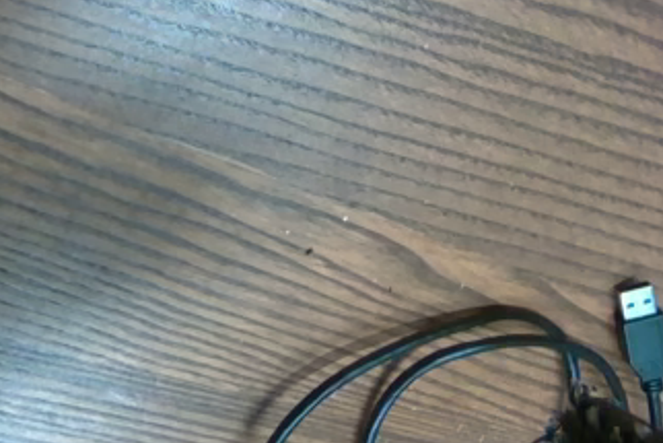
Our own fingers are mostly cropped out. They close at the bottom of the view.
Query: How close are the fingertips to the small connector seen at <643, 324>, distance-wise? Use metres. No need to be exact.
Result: Something like 0.23m.
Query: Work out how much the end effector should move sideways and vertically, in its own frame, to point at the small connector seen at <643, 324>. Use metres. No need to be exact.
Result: The gripper should go 0.16m right and 0.09m down.
